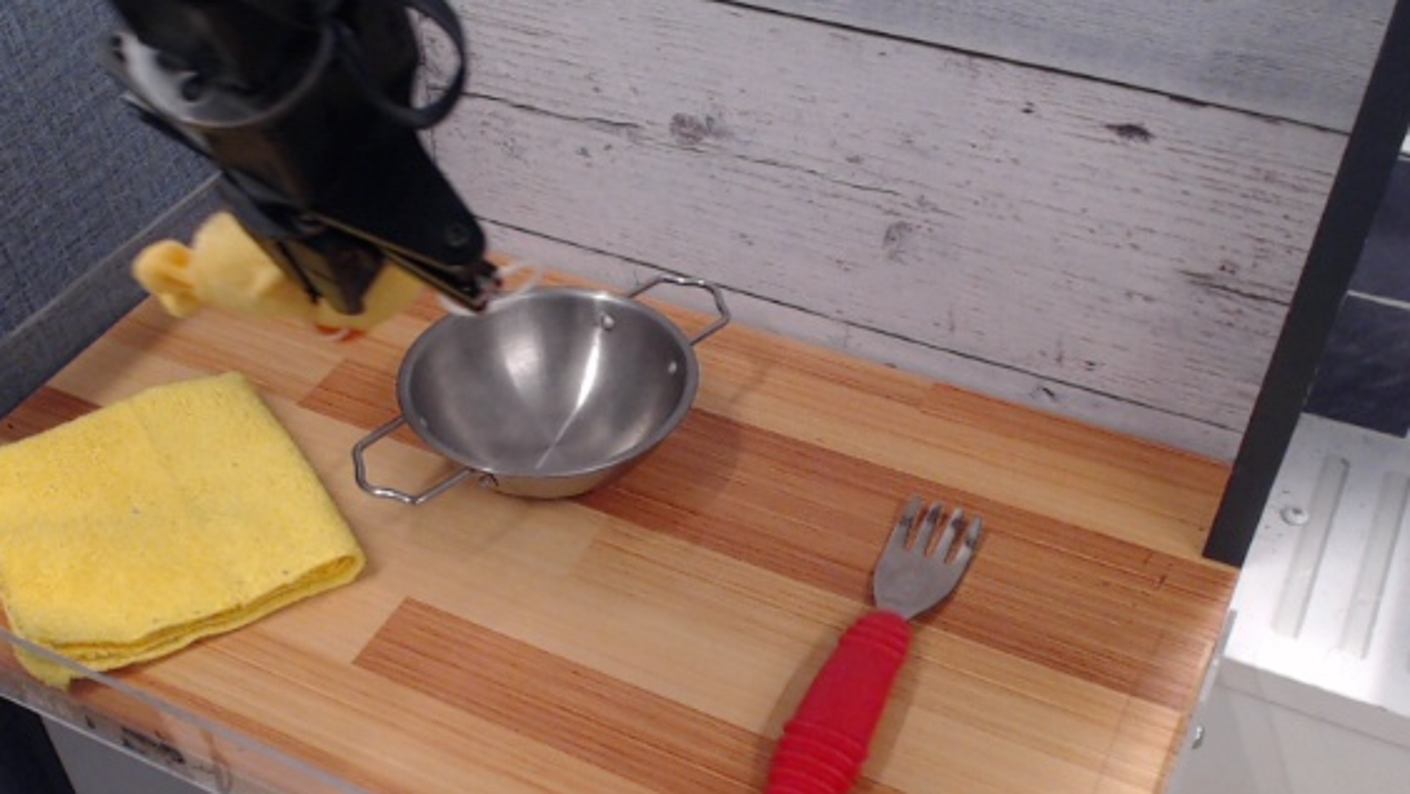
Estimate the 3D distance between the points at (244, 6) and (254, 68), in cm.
1.5
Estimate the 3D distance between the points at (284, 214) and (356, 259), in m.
0.026
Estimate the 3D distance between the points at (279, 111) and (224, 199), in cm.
7.1
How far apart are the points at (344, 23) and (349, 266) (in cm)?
6.5
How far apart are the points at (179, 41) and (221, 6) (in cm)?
2.2
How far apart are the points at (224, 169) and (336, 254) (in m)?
0.035
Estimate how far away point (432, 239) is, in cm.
33.6
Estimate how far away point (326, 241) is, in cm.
35.3
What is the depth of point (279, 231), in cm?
37.3
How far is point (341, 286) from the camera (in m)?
0.373
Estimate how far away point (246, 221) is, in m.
0.368
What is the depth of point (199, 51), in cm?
28.3
